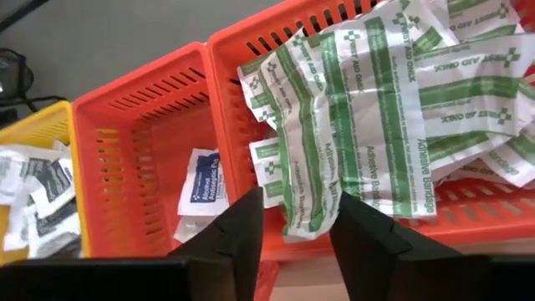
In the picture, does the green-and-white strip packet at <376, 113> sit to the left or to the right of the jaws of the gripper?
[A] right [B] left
A
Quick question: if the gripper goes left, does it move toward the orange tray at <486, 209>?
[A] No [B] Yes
A
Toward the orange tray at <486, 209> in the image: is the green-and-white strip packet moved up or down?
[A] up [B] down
B
